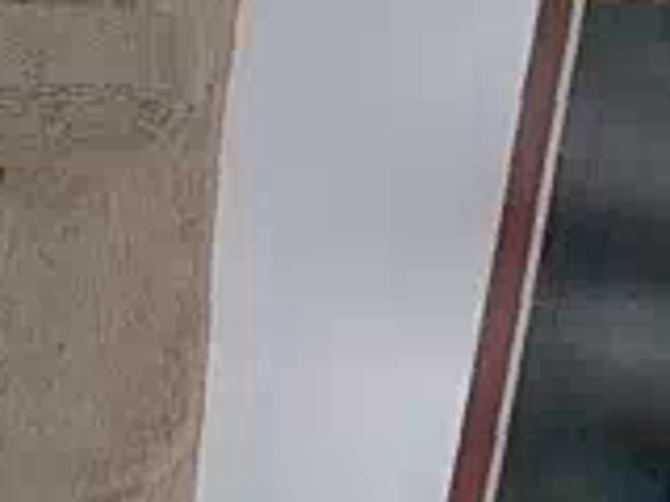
Looking at this photo, is the surface at 508,483 or the towel at 94,248 farther from where the picture was taken? -> The surface at 508,483
What distance is there between the surface at 638,198 and the towel at 94,248? Roughly is fine. -> Roughly 4.3 m
Which one is farther, camera-wise: the surface at 362,181 or the surface at 663,332? -> The surface at 663,332
If I'm looking through this camera, how far away is the surface at 638,198? Roughly is fine. -> Roughly 4.2 m
